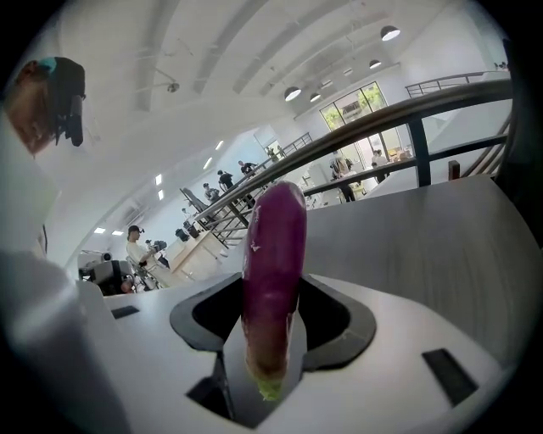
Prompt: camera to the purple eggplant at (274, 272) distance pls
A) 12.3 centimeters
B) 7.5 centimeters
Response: B

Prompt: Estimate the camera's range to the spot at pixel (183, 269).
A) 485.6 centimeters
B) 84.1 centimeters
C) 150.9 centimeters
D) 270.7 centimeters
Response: C

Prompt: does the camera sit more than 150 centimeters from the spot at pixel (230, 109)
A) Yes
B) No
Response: A

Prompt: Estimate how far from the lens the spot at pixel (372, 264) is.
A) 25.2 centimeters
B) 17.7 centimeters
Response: A

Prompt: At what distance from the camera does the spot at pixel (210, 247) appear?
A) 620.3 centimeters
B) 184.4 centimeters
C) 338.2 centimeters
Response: B

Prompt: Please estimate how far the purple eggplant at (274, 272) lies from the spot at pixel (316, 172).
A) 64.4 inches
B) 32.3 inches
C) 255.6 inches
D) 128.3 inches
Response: C

